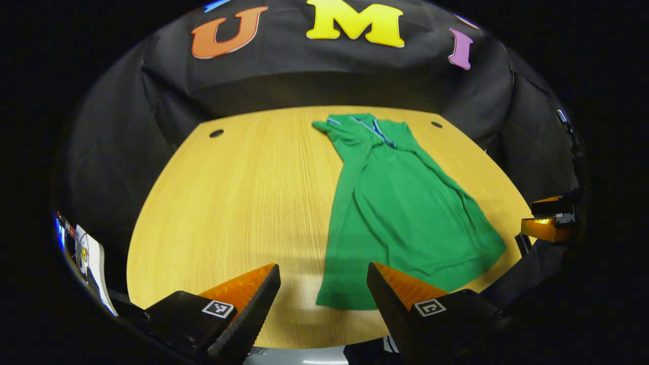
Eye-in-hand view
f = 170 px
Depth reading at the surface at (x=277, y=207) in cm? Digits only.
23.9
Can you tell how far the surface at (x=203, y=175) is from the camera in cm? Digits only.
28.8
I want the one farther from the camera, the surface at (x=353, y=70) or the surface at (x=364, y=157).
surface at (x=353, y=70)
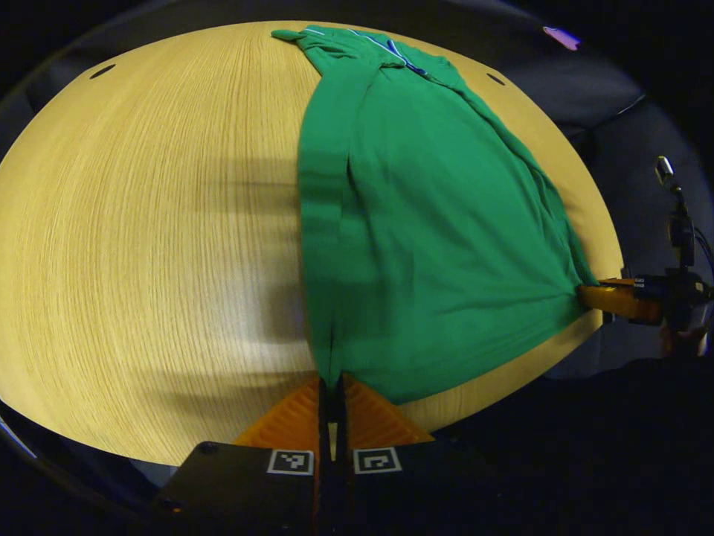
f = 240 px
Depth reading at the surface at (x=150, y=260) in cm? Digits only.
10.6
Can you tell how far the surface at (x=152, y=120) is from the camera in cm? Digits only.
11.4
